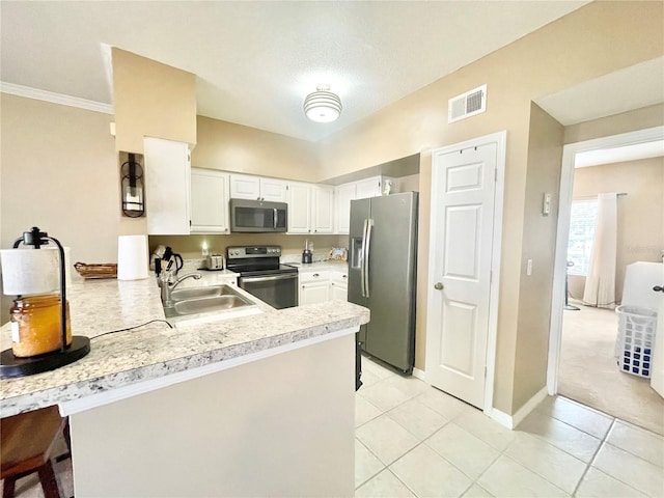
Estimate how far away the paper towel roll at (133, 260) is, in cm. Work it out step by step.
Edge pixels: (133, 234), (133, 280)
Actual span ≈ 31.0 cm
Span in the image = 280 − 234 = 46 px
Focal length ≈ 260 px
Depth = focal length × actual span / span in the image = 260 × 31.0 / 46 = 175.2 cm
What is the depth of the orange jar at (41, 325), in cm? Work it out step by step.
Edge pixels: (40, 294), (40, 355)
Actual span ≈ 13.3 cm
Span in the image = 355 − 294 = 61 px
Depth = focal length × actual span / span in the image = 260 × 13.3 / 61 = 56.7 cm
